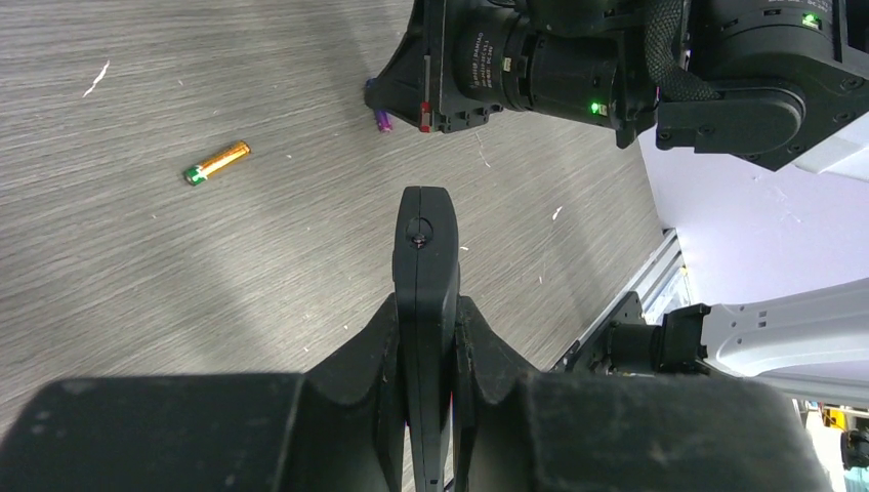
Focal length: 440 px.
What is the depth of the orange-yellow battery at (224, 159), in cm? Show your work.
Real size ≈ 4.3 cm
Opposite edges: (186, 180), (248, 147)
Size in pixels = sqrt((248 - 186)^2 + (180 - 147)^2) = 70 px
Depth = focal length * real size / size in pixels = 440 * 4.3 / 70 = 27.0 cm
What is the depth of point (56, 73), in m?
0.233
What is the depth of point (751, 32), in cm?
18.4
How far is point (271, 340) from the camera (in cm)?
29.6
